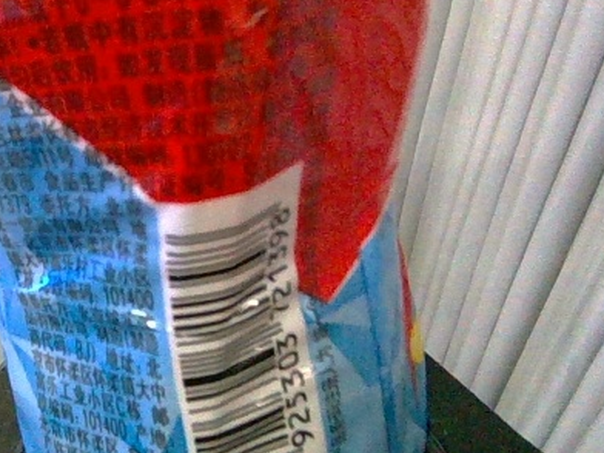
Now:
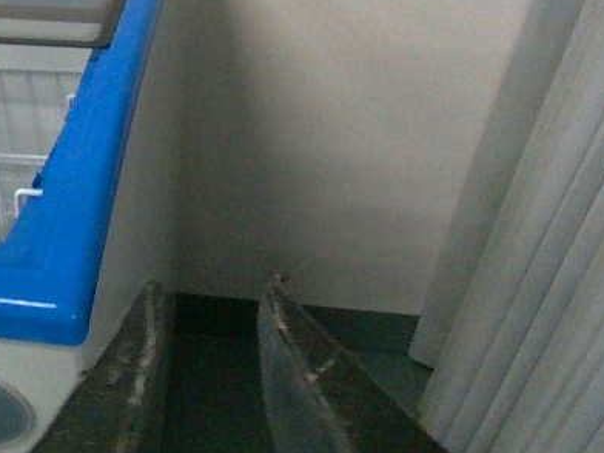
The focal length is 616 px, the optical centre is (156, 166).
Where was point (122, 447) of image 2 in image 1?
on the gripper
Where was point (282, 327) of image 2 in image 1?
on the gripper
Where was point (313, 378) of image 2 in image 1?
on the gripper
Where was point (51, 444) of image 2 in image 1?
on the gripper
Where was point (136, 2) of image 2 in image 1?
out of view
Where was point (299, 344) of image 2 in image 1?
on the gripper
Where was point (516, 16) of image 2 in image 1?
out of view
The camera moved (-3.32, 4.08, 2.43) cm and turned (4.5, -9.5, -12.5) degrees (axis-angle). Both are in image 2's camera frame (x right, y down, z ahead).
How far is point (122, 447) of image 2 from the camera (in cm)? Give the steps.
Same point in image 1: it moves with the camera, so can't triangulate
Depth by eye ≈ 6.5 cm
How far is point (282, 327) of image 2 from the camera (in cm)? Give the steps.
Same point in image 1: it moves with the camera, so can't triangulate
Depth by eye ≈ 8.7 cm
